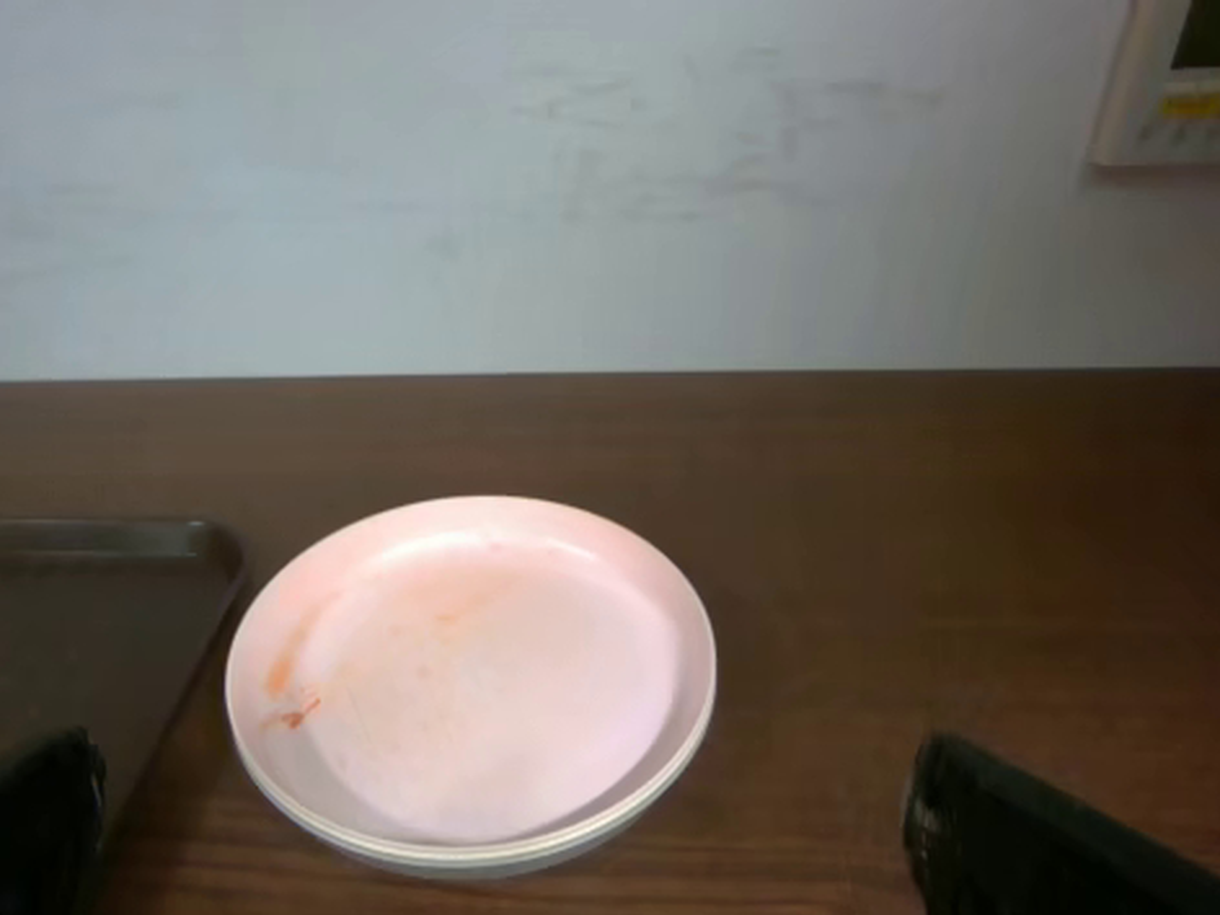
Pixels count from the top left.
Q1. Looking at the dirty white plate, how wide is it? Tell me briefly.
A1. roughly 0.183 meters

